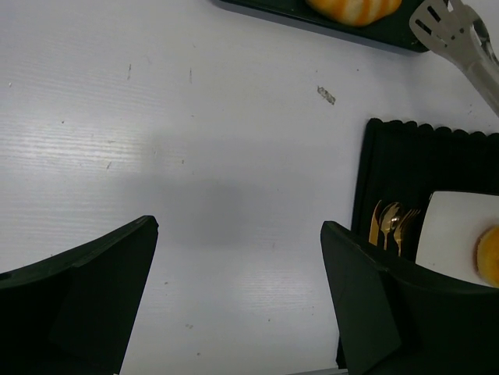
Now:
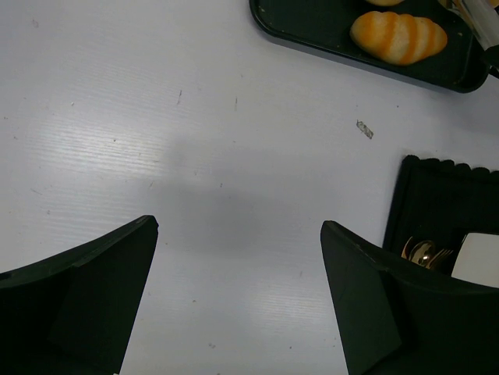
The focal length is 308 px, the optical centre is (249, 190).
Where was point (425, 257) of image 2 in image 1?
[394, 219]
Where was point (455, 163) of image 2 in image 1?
[418, 124]
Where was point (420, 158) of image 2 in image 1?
[383, 121]
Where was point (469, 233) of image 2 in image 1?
[435, 192]
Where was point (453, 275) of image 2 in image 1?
[422, 235]
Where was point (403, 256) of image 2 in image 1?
[373, 219]
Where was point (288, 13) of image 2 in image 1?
out of view
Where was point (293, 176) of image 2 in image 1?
[257, 148]
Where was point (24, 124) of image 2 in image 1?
out of view
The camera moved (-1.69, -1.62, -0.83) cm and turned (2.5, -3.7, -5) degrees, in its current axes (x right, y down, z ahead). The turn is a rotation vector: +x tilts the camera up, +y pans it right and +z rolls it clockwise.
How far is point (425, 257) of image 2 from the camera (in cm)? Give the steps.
In image 1: (394, 219)
Lens distortion: small
Corrected for the turn = (394, 219) rotated by (-2.5, 3.7, 5) degrees = (416, 248)
Parallax in x = 416 - 425 = -9 px, too small to triangulate
Depth by eye ~ 42.6 cm
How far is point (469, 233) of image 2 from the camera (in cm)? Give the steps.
In image 1: (435, 192)
Lens distortion: small
Corrected for the turn = (435, 192) rotated by (-2.5, 3.7, 5) degrees = (462, 224)
Parallax in y = 224 - 233 = -9 px, too small to triangulate
Depth by eye ~ 42.4 cm
